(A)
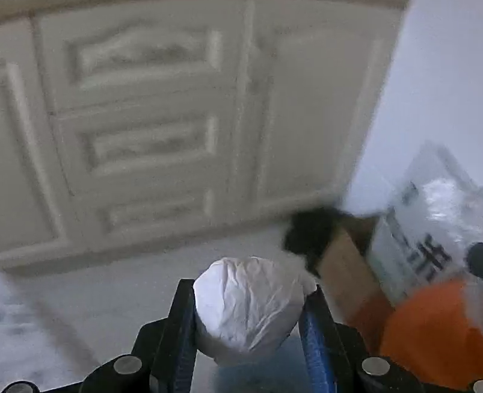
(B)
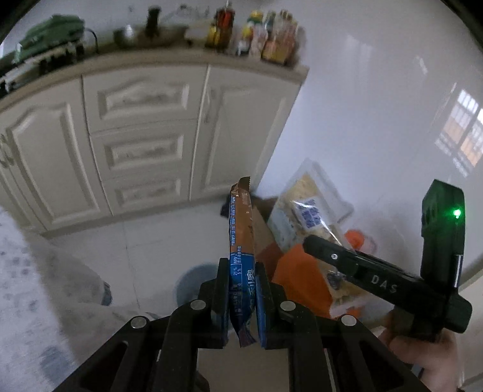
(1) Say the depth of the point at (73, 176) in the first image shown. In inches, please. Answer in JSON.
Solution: {"result_in": 34.0}
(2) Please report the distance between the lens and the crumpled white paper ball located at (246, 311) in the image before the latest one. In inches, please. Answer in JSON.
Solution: {"result_in": 4.0}
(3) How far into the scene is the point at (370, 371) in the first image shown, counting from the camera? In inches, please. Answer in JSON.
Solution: {"result_in": 2.9}
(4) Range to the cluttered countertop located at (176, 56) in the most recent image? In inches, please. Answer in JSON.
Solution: {"result_in": 20.4}
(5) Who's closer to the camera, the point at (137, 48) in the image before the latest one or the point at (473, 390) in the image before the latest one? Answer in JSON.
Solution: {"result": "point at (473, 390) in the image before the latest one"}
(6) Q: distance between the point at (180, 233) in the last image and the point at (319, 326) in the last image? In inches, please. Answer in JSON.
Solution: {"result_in": 39.2}
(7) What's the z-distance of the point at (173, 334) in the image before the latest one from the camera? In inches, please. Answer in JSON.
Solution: {"result_in": 3.6}
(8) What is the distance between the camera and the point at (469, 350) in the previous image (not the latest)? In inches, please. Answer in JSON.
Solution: {"result_in": 23.2}
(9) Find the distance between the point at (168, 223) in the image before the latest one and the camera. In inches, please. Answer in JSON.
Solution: {"result_in": 42.8}
